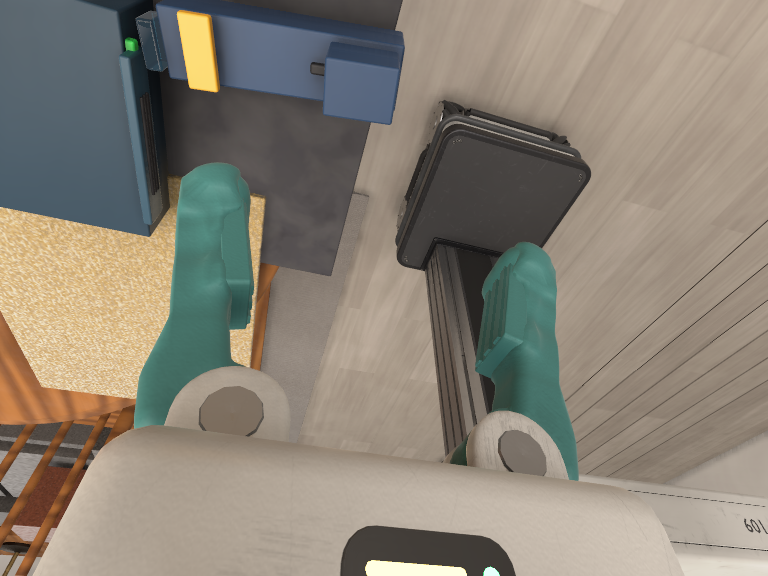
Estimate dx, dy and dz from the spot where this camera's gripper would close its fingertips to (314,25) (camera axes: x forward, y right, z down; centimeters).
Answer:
(18.9, -5.1, -18.3)

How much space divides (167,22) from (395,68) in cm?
17.0

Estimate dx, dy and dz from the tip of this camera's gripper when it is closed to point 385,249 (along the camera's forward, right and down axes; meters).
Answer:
(1.392, 0.007, -0.126)

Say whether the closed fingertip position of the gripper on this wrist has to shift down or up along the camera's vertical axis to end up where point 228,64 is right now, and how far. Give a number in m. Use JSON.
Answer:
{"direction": "up", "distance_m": 0.156}

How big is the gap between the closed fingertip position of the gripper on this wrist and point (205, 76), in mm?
271

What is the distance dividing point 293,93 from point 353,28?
2.69 inches

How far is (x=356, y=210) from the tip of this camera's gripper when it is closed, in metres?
1.280

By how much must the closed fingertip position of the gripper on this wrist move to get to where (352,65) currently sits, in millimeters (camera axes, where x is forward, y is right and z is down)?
(158, -20, -136)

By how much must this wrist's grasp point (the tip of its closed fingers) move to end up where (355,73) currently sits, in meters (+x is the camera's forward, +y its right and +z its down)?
(0.161, -0.018, -0.132)

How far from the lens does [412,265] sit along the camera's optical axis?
4.074 ft

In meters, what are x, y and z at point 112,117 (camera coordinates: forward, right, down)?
(0.329, -0.218, -0.137)

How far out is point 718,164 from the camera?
1280 mm

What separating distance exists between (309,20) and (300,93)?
5.3 centimetres

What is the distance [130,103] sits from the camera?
1.022 ft

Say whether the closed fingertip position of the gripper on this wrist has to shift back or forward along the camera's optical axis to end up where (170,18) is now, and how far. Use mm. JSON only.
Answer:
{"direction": "forward", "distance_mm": 173}

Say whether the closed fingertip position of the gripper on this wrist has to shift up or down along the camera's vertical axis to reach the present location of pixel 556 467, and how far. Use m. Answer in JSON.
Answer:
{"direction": "down", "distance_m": 0.048}

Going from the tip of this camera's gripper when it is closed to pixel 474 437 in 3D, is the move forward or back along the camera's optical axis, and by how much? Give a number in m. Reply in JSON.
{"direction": "back", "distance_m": 0.049}

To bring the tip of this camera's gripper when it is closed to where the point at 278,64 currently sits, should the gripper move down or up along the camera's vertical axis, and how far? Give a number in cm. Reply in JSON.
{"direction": "up", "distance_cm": 15.6}

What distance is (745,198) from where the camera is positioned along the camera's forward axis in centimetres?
136.6

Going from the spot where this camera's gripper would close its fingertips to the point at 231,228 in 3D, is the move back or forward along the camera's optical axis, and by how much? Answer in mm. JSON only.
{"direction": "back", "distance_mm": 29}
